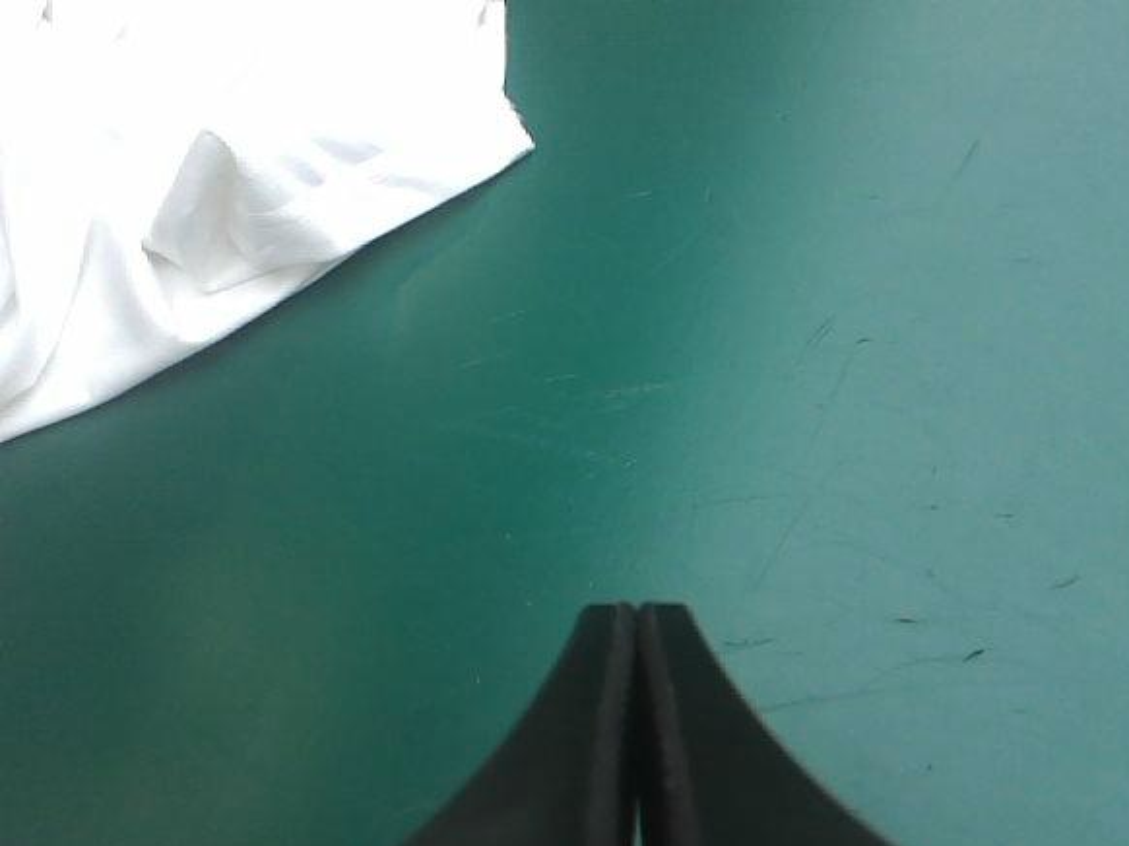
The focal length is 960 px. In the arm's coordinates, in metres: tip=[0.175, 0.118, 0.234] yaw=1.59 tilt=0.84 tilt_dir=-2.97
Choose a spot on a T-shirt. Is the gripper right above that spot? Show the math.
T-shirt: pixel (231, 196)
Where the gripper would land: (706, 794)
Gap right in the picture ≈ -0.153 m
Gap up in the picture ≈ 0.185 m
Picture right, in the arm's axes = (cos(yaw), sin(yaw)) = (cos(1.59), sin(1.59)) = (-0.019, 1.000)
Picture up, in the arm's axes = (-sin(yaw), cos(yaw)) = (-1.000, -0.019)
Move = gap right · picture right + gap up · picture up = -0.153 · (-0.019, 1.000) + 0.185 · (-1.000, -0.019) = (-0.182, -0.157) m
Target = tip + move = (0.175, 0.118) + (-0.182, -0.157) = (-0.007, -0.039) m
Length of the move = √((-0.182)² + (-0.157)²) = 0.240 m
Lined up (within 0.02 m)? 0.240 ≥ 0.02, so no
